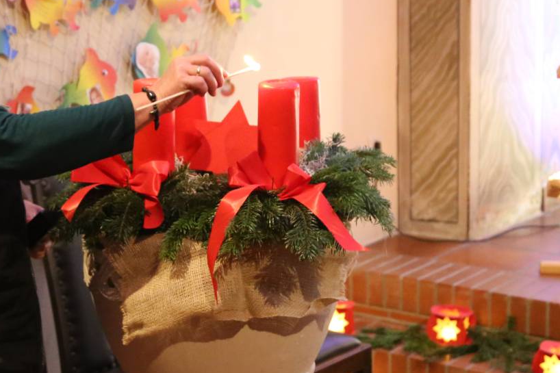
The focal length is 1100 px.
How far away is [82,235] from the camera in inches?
73.5

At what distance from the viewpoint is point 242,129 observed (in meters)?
1.79

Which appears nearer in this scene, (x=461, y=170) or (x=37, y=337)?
(x=37, y=337)

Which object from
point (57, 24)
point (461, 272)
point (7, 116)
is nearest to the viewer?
point (7, 116)

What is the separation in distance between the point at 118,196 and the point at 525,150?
10.0 feet

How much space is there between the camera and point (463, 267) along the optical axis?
3894 mm

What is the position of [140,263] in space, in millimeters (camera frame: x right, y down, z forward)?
(-223, 122, 1744)

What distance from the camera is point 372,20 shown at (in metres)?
4.11

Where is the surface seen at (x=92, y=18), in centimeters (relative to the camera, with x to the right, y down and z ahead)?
(-49, -44, 285)

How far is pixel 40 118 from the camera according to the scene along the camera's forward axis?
1624mm

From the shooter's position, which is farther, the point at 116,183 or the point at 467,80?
the point at 467,80

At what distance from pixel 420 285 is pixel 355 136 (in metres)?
0.65

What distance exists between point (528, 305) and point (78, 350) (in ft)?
5.25

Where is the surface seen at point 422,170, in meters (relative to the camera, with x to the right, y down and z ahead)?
(0.55, -0.06, 4.28)

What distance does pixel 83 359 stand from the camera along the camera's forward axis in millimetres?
2527

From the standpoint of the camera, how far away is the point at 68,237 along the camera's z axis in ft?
6.08

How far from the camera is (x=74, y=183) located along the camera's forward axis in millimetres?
1948

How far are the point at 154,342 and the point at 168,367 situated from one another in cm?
5

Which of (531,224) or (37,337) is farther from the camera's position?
(531,224)

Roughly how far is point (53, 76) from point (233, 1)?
0.76 m

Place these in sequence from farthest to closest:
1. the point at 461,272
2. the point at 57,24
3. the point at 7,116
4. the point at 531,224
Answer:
the point at 531,224 → the point at 461,272 → the point at 57,24 → the point at 7,116

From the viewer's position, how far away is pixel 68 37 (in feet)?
9.14

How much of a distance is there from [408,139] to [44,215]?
2580mm
